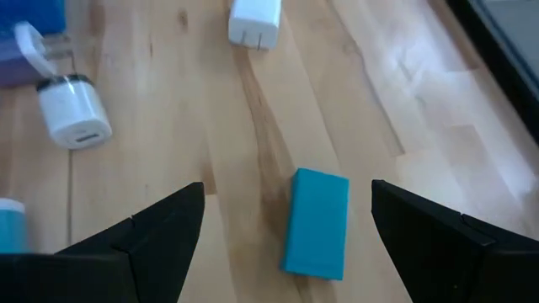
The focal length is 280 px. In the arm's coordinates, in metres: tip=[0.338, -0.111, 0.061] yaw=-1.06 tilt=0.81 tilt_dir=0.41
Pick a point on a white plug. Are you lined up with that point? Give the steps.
White plug: pixel (253, 21)
Spot straight below the gripper: (270, 228)
Offset right in the picture ~ -0.018 m
Offset up in the picture ~ 0.146 m
Picture right, in the arm's axes = (cos(yaw), sin(yaw)) = (cos(-1.06), sin(-1.06)) = (0.489, -0.872)
Picture up, in the arm's axes = (-sin(yaw), cos(yaw)) = (0.872, 0.489)
Move = offset right * picture right + offset up * picture up = -0.018 * (0.489, -0.872) + 0.146 * (0.872, 0.489) = (0.119, 0.087) m
Target = tip + move = (0.338, -0.111) + (0.119, 0.087) = (0.457, -0.024) m
Distance to move = sqrt(0.119**2 + 0.087**2) = 0.147 m
Lined up (within 0.02 m)? 0.147 >= 0.02, so no
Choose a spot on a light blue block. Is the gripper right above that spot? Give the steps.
Light blue block: pixel (317, 222)
Spot straight below the gripper: (270, 228)
Offset right in the picture ~ 0.028 m
Offset up in the picture ~ 0.001 m
Picture right, in the arm's axes = (cos(yaw), sin(yaw)) = (cos(-1.06), sin(-1.06)) = (0.489, -0.872)
Picture up, in the arm's axes = (-sin(yaw), cos(yaw)) = (0.872, 0.489)
Move = offset right * picture right + offset up * picture up = 0.028 * (0.489, -0.872) + 0.001 * (0.872, 0.489) = (0.015, -0.024) m
Target = tip + move = (0.338, -0.111) + (0.015, -0.024) = (0.353, -0.135) m
Distance to move = sqrt(0.015**2 + (-0.024)**2) = 0.028 m
Lined up (within 0.02 m)? 0.028 >= 0.02, so no
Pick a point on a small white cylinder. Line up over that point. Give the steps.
Small white cylinder: pixel (74, 114)
Spot straight below the gripper: (270, 228)
Offset right in the picture ~ -0.120 m
Offset up in the picture ~ 0.056 m
Picture right, in the arm's axes = (cos(yaw), sin(yaw)) = (cos(-1.06), sin(-1.06)) = (0.489, -0.872)
Picture up, in the arm's axes = (-sin(yaw), cos(yaw)) = (0.872, 0.489)
Move = offset right * picture right + offset up * picture up = -0.120 * (0.489, -0.872) + 0.056 * (0.872, 0.489) = (-0.010, 0.132) m
Target = tip + move = (0.338, -0.111) + (-0.010, 0.132) = (0.328, 0.021) m
Distance to move = sqrt((-0.010)**2 + 0.132**2) = 0.132 m
Already lined up (within 0.02 m)? 0.132 >= 0.02, so no
